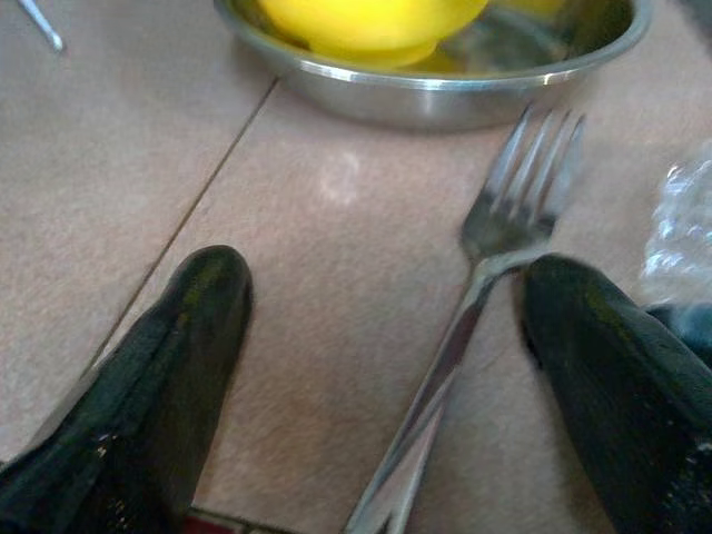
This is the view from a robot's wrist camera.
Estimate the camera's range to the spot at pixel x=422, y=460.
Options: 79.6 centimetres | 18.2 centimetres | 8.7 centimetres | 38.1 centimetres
8.7 centimetres

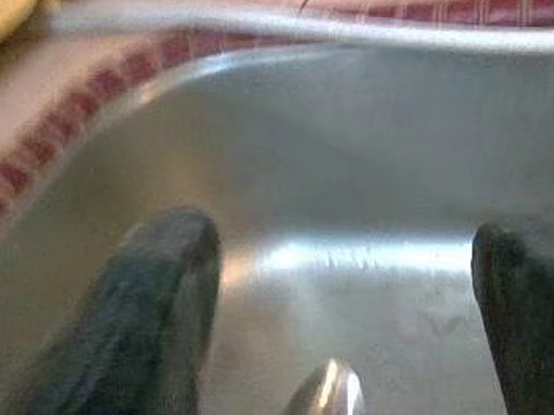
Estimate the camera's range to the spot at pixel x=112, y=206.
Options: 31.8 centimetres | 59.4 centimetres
31.8 centimetres

